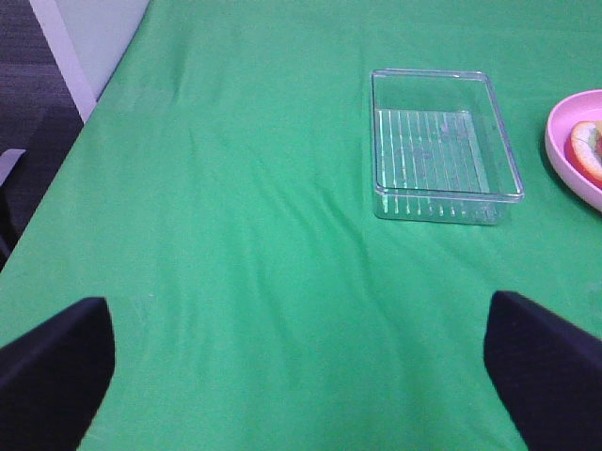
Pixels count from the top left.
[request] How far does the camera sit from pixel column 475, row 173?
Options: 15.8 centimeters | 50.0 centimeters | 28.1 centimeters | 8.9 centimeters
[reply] 50.0 centimeters
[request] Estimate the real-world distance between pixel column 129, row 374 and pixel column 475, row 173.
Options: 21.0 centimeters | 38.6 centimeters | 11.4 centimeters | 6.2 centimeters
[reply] 38.6 centimeters
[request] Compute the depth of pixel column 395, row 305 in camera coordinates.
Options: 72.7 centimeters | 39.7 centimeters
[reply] 39.7 centimeters
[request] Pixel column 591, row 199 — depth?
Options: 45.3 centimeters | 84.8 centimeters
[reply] 45.3 centimeters
